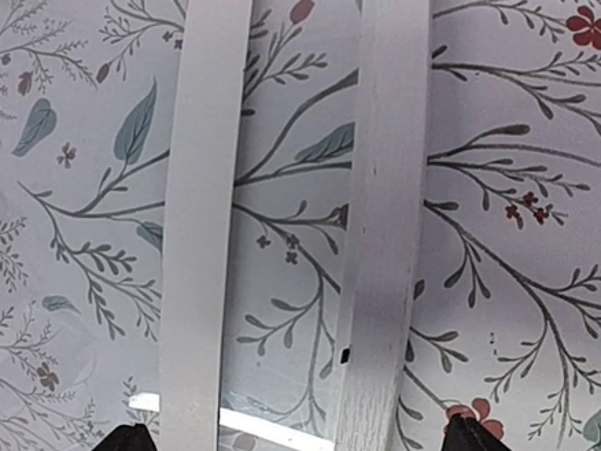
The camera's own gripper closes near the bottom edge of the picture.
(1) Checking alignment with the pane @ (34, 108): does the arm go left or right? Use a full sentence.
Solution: Measured against the claw, the pane @ (34, 108) lies left.
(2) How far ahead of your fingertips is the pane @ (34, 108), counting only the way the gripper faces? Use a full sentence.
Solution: Looking down the gripper's axis, the fingertips are behind the pane @ (34, 108) by 5 inches.
